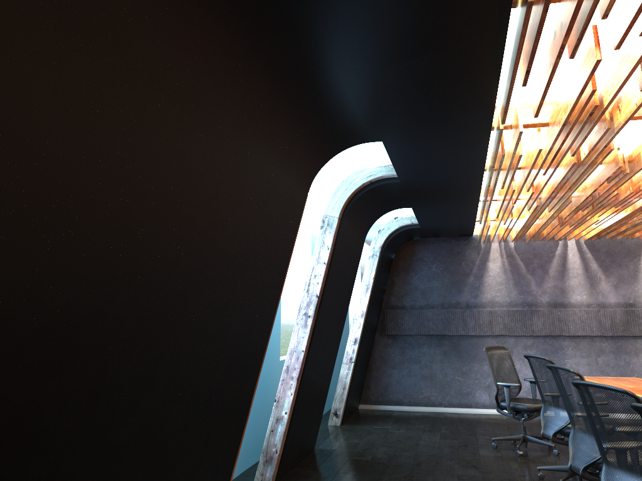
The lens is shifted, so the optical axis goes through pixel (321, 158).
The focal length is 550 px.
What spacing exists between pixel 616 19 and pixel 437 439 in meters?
6.57

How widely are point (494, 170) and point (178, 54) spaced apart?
386cm

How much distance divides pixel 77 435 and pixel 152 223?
0.92 meters

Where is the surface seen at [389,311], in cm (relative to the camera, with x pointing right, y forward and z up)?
(129, 1030, -288)

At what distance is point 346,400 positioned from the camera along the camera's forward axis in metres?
8.63

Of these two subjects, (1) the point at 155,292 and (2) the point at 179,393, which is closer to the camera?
(1) the point at 155,292

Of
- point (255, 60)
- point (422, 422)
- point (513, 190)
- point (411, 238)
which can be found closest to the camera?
point (255, 60)

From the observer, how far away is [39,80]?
5.78ft

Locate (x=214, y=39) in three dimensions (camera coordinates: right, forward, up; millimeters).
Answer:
(-501, 2579, 559)

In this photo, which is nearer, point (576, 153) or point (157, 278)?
point (157, 278)

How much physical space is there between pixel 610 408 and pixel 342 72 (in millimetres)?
2593

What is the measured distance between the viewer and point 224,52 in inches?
106

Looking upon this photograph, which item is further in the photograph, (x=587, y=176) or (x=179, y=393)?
(x=587, y=176)

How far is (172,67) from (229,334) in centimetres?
197

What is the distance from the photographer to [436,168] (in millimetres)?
5450

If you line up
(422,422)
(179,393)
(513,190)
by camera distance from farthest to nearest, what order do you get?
(422,422) → (513,190) → (179,393)

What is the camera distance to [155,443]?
2944 mm

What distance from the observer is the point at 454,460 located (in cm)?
641

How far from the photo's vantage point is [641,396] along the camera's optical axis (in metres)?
5.64

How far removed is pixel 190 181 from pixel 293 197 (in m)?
1.63

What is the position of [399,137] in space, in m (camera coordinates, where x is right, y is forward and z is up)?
(0.64, 4.51, 0.17)

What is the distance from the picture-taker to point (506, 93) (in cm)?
339

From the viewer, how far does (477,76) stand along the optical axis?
3381 millimetres
